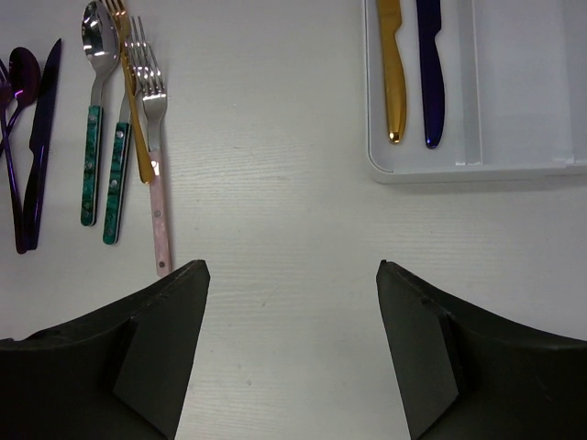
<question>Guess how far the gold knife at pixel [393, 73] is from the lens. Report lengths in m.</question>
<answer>About 0.297 meters from the camera.</answer>
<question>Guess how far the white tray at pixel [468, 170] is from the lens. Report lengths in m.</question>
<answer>About 0.254 meters from the camera.</answer>
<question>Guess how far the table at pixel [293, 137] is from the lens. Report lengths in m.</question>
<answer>About 0.318 meters from the camera.</answer>
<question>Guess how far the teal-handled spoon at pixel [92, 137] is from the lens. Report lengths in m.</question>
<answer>About 0.340 meters from the camera.</answer>
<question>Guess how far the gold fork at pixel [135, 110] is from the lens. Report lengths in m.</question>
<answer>About 0.337 meters from the camera.</answer>
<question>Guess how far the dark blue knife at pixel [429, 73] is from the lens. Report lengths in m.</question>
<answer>About 0.293 meters from the camera.</answer>
